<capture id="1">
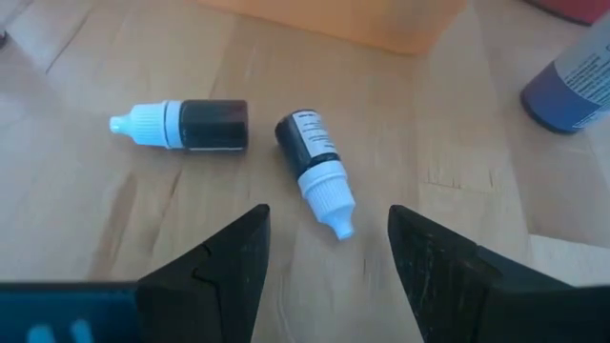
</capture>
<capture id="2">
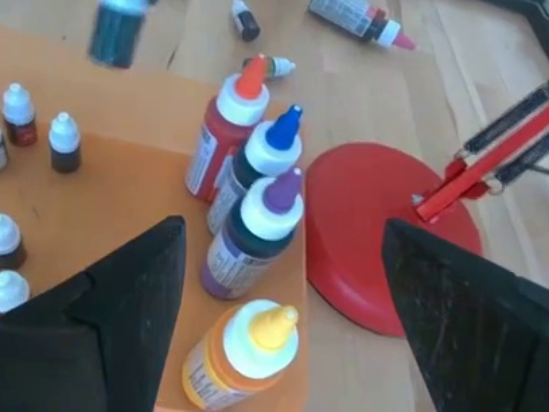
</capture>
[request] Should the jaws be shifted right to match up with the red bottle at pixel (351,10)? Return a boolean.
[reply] True
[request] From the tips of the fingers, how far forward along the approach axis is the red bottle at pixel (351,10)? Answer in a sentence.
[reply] The forward distance from the fingertips along the gripper's pointing direction to the red bottle at pixel (351,10) is 384mm.
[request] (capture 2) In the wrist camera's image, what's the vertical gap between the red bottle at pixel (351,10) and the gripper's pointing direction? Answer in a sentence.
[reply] Looking through the wrist camera, the vertical separation between the gripper's forward line and the red bottle at pixel (351,10) is 51mm up.
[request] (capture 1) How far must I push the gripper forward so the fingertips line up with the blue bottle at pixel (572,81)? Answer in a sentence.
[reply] The along-axis distance from the fingertips to the blue bottle at pixel (572,81) works out to 47mm.
